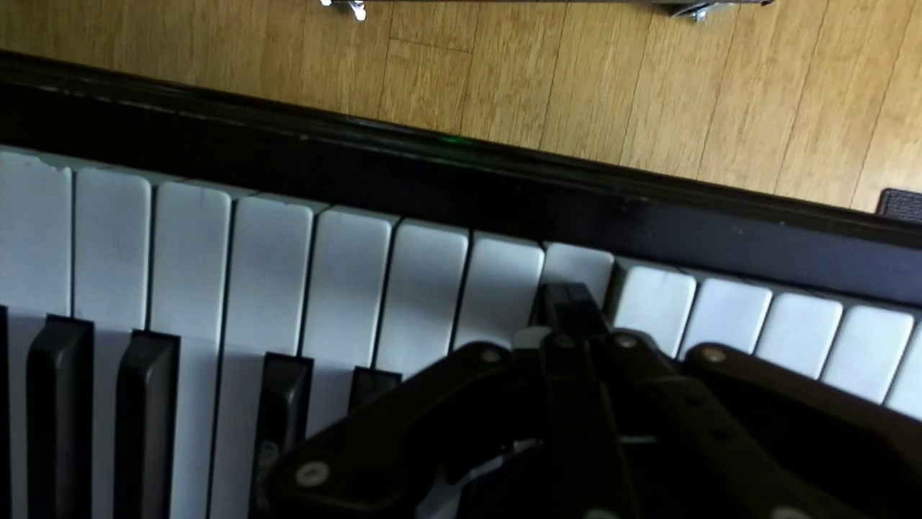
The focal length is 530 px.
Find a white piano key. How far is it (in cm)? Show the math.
Location: (578, 265)
Edge pixels: (543, 266), (609, 280)
Size in the image = √((609 − 543)² + (280 − 266)²) = 67 px
Physical size ≈ 2.1 cm
Depth = focal length × physical size ÷ size in the image = 530 × 2.1 ÷ 67 = 16.6 cm
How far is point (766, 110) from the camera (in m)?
0.864
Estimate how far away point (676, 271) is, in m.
0.166
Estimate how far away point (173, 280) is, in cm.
16.2
